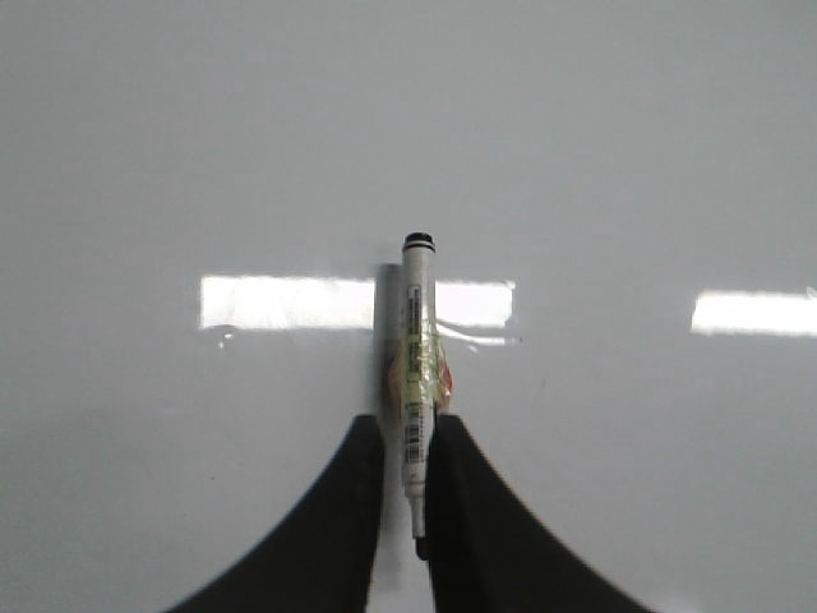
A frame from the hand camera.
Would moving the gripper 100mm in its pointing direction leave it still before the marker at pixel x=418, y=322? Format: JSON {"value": true}
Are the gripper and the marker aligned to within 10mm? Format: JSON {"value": false}
